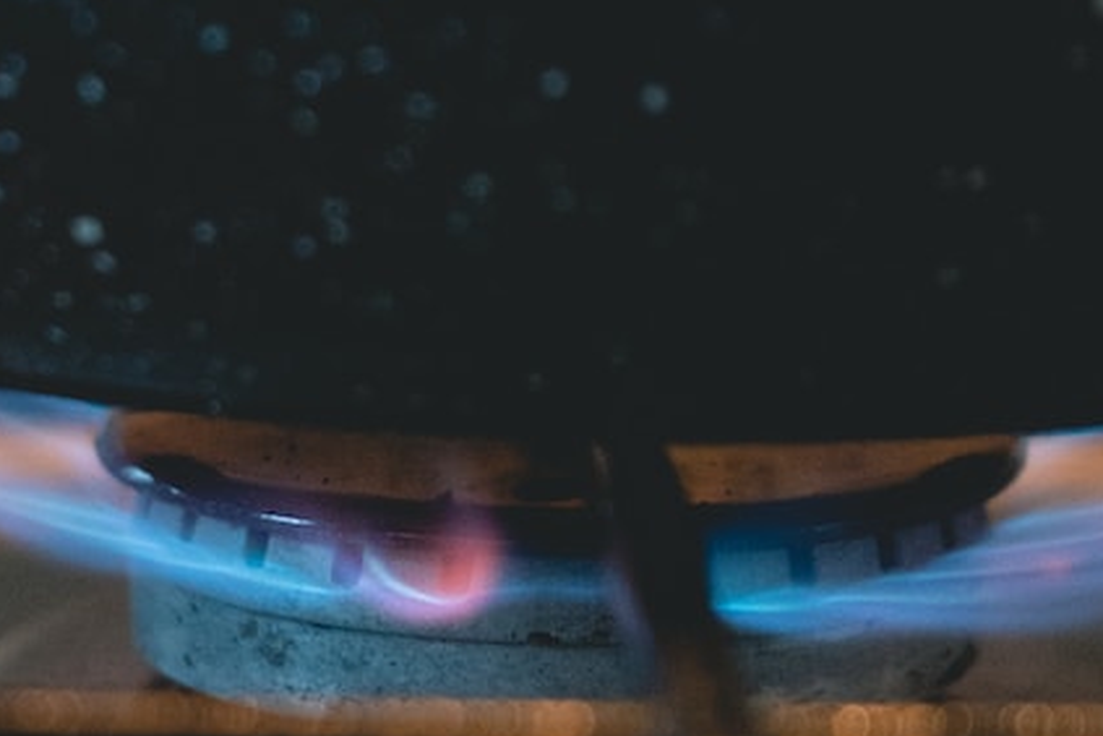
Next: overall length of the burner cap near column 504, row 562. 0.083 metres
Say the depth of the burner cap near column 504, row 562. 0.442 metres
